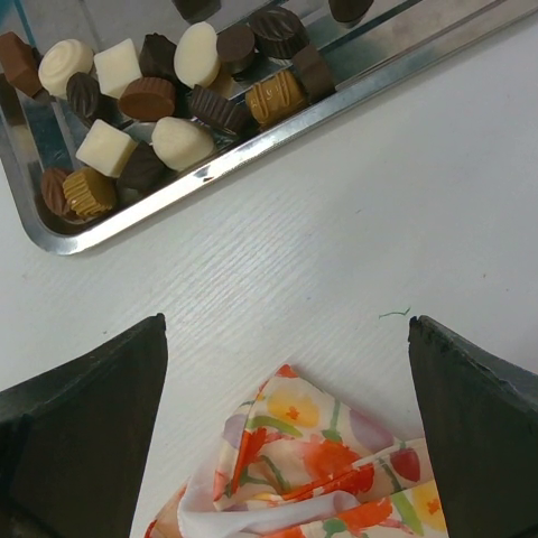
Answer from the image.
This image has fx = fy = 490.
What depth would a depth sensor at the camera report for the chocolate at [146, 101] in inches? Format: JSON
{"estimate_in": 11.1}

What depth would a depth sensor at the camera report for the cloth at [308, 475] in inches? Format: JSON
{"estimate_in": 9.6}

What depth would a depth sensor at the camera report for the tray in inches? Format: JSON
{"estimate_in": 10.6}

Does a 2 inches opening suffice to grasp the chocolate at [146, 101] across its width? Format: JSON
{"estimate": true}

